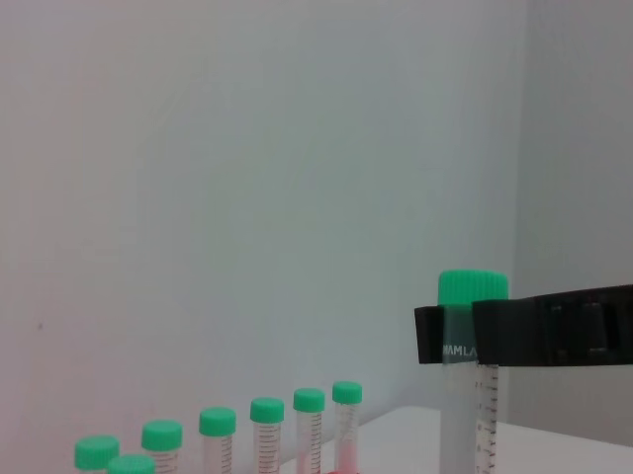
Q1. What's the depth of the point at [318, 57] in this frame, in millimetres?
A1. Roughly 648 millimetres.

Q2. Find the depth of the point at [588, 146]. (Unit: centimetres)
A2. Estimated at 99.9 centimetres.

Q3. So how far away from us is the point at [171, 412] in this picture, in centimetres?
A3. About 52.1 centimetres from the camera.

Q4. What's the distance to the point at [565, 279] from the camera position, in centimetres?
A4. The depth is 102.2 centimetres.

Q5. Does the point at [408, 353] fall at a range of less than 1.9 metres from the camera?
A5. yes

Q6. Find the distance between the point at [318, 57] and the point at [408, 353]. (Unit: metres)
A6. Roughly 0.424 metres.

